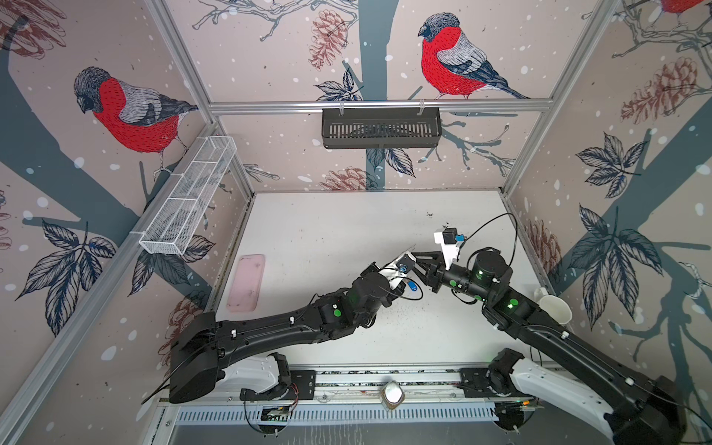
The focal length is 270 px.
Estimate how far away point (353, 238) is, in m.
1.080
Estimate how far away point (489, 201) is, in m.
1.212
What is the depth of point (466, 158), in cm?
117.3
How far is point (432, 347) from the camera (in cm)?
81.8
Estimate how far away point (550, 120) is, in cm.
98.1
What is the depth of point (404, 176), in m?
1.244
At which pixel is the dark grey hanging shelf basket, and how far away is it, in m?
(342, 128), 0.973 m
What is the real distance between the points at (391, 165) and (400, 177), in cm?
8.0
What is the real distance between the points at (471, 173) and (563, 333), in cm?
85.0
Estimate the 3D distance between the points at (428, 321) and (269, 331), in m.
0.560
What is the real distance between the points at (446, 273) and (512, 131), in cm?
74.2
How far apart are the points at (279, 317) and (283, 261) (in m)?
0.547
